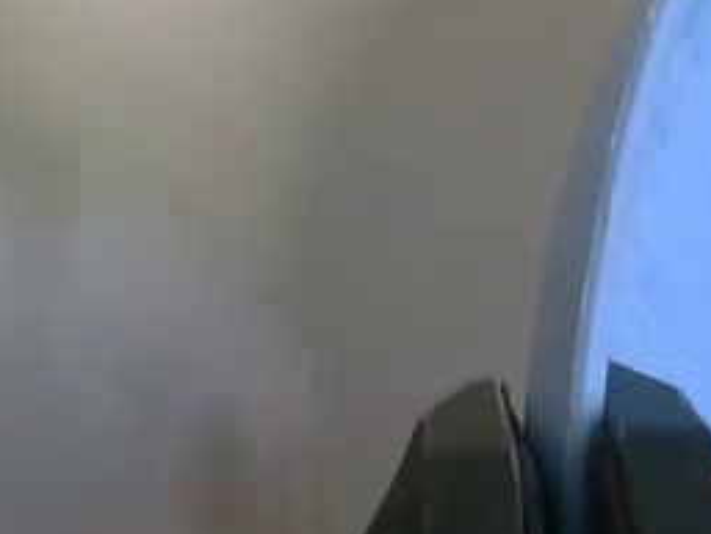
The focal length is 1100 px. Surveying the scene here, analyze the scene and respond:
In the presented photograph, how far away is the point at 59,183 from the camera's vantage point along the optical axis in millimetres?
164

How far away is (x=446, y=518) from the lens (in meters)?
0.07

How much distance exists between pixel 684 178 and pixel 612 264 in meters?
0.05

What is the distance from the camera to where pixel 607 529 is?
0.07 m

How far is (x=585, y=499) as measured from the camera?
7.6 cm

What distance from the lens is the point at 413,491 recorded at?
7.5 cm

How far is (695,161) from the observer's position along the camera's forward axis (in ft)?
0.41

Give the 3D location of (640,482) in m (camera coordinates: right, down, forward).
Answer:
(0.019, 0.015, 0.072)

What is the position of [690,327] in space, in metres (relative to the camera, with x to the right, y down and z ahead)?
(0.038, 0.007, 0.120)

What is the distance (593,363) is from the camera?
0.08 metres

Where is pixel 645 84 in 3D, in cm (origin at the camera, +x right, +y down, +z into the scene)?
(2.4, -1.5, 8.9)

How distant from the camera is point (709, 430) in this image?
3.02 inches

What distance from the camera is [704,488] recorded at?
0.234ft
